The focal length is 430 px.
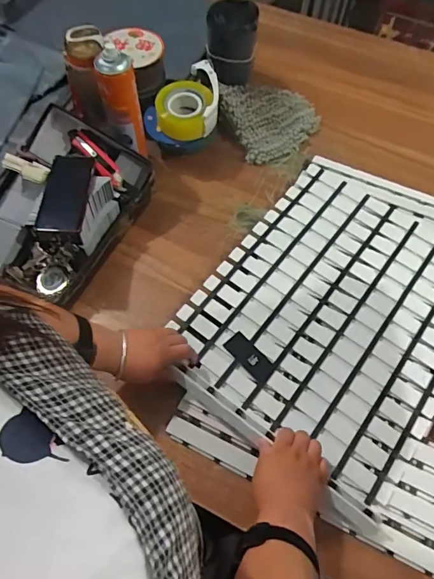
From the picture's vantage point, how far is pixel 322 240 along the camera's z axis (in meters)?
0.840

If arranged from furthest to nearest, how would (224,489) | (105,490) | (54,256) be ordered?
(54,256) → (224,489) → (105,490)

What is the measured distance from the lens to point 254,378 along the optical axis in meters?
0.704

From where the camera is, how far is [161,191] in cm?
92.8

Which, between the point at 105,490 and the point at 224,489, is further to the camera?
the point at 224,489

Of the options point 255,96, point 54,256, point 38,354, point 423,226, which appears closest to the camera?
point 38,354

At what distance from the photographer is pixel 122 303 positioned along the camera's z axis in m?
0.790

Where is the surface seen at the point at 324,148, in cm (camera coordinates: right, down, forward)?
(25.5, -33.3, 100.8)

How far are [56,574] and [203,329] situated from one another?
0.555 meters

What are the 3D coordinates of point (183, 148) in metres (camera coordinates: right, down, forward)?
(-0.075, -0.317, 0.960)

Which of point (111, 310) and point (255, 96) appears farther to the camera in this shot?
point (255, 96)

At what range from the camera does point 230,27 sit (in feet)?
3.266

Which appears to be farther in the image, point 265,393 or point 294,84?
point 294,84

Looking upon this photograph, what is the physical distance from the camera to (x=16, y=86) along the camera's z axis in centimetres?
104.7

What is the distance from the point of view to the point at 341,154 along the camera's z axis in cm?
100.0

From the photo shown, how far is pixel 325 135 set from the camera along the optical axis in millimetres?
1016

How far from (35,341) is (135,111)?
2.157 feet

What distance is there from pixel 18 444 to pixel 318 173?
83.0 cm

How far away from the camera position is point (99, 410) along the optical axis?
1.012 feet

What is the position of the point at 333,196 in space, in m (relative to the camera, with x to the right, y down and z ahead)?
(0.242, -0.194, 0.889)

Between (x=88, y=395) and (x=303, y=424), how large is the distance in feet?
1.450

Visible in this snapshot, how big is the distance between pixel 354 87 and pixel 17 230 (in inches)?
35.97

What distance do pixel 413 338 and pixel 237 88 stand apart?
27.45 inches
